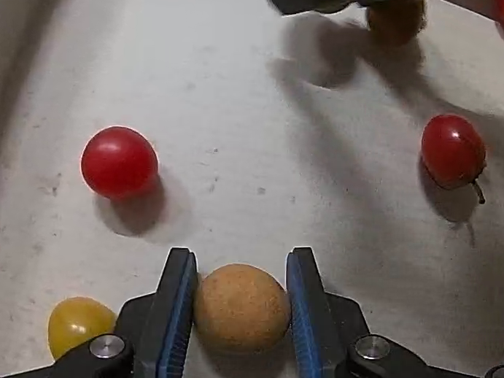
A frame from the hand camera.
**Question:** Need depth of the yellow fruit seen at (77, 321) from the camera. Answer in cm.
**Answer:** 10.6

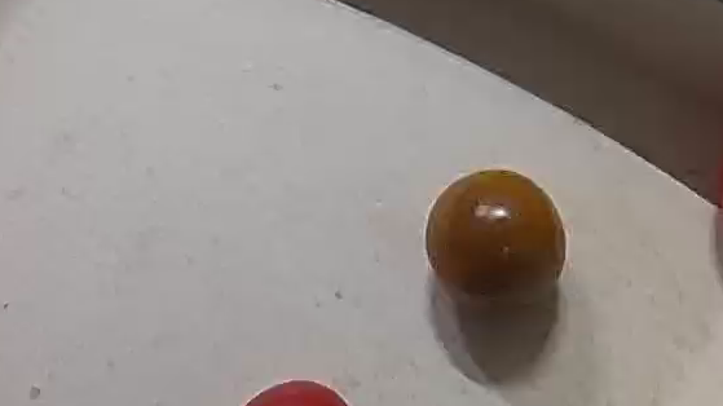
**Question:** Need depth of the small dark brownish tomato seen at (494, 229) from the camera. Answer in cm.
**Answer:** 11.5

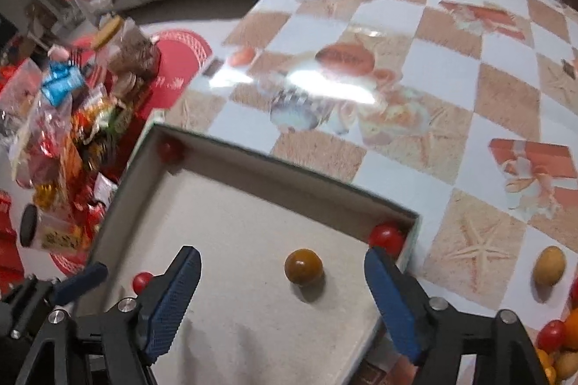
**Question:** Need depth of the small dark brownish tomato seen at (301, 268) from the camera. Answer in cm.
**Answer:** 14.5

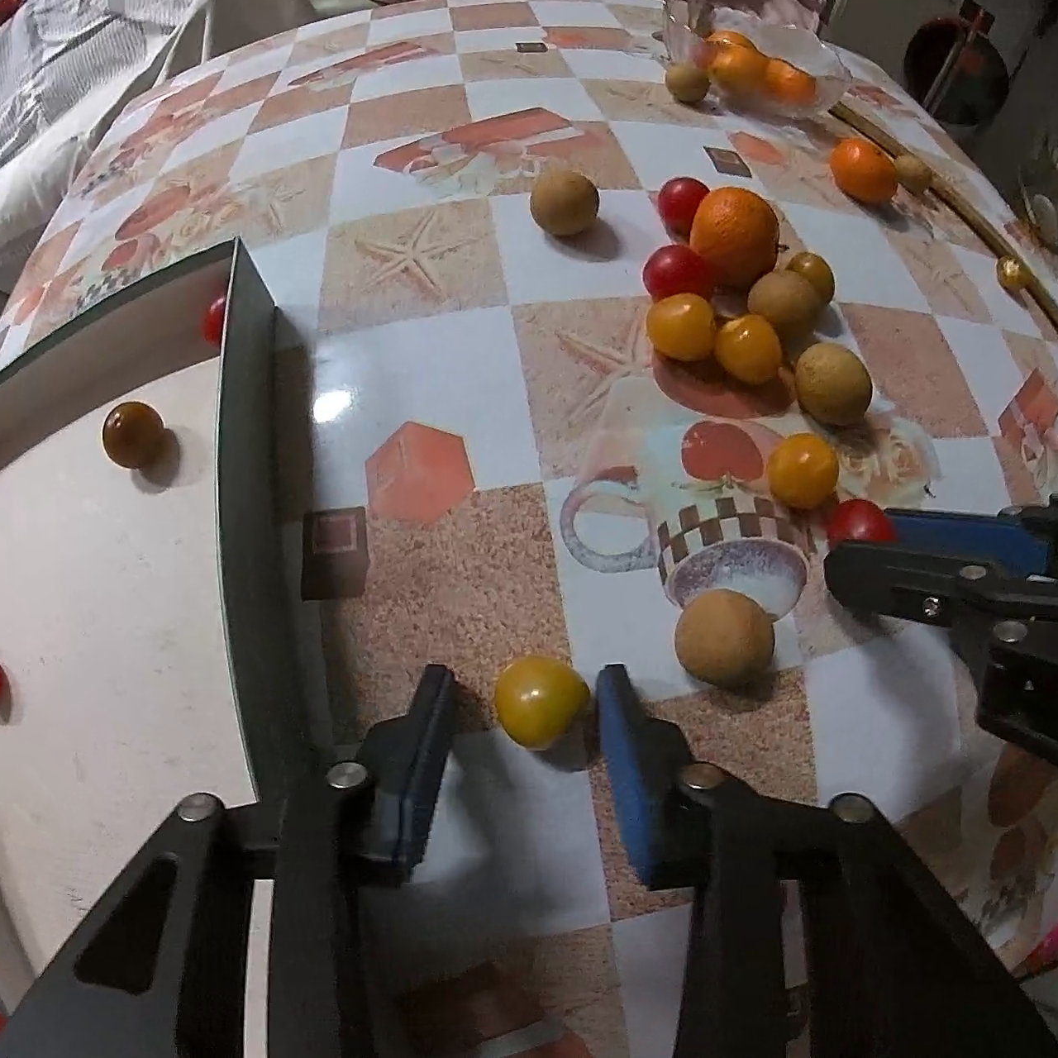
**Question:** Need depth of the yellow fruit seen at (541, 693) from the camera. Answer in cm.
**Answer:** 11.0

